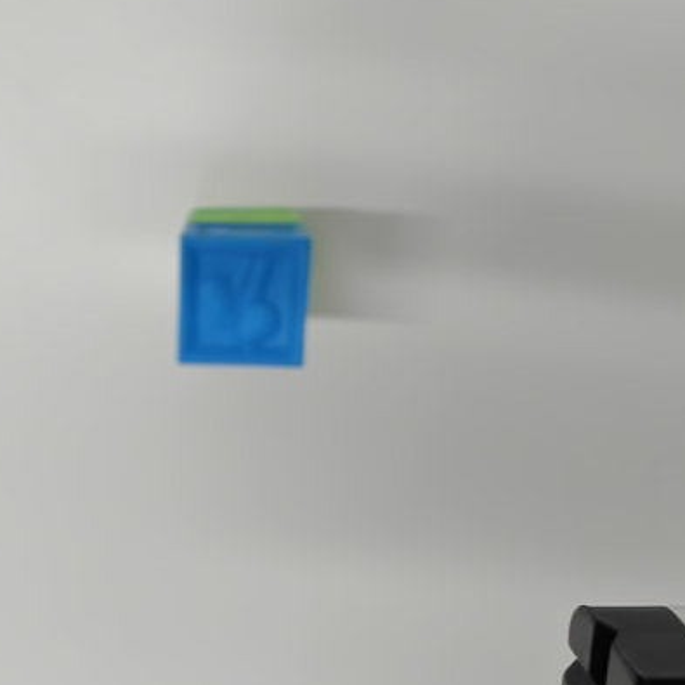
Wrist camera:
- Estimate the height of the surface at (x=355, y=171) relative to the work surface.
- 0.0 in.
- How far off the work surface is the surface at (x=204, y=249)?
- 4.1 in.
